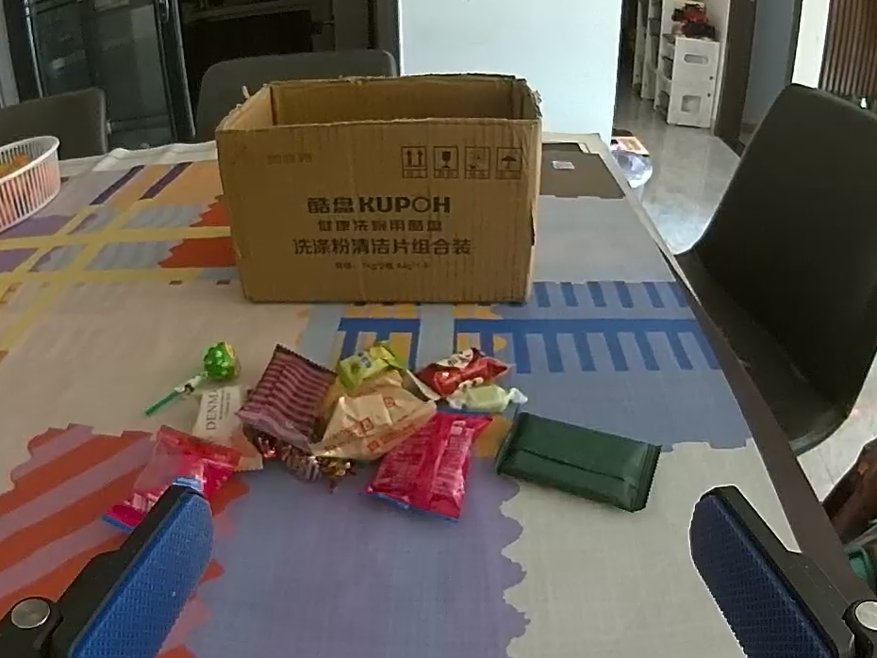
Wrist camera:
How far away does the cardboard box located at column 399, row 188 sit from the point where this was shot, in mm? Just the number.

398

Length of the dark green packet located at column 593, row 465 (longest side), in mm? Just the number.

87

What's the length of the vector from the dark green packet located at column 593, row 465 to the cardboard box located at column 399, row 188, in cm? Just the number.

22.5

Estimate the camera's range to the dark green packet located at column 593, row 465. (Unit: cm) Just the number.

31.1

